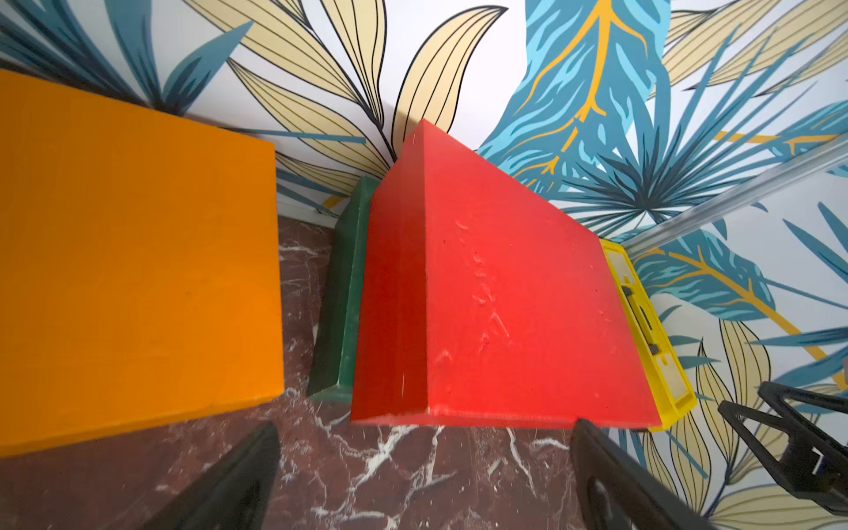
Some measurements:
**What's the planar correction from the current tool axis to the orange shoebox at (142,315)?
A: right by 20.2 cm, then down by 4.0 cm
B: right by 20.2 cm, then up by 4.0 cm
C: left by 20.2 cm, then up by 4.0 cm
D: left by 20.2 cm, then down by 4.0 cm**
D

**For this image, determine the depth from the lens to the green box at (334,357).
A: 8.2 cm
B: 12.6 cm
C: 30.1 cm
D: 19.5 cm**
C

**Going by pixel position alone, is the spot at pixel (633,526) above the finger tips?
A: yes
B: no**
B

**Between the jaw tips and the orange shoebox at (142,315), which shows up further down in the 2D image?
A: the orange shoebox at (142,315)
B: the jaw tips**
B

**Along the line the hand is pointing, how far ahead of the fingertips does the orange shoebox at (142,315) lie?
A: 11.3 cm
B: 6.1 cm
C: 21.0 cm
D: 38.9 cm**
A

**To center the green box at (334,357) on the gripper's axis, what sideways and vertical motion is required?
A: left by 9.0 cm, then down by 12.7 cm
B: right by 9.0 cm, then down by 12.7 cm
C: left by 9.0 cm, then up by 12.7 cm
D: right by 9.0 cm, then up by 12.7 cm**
A

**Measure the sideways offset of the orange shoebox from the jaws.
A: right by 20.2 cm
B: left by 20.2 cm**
B

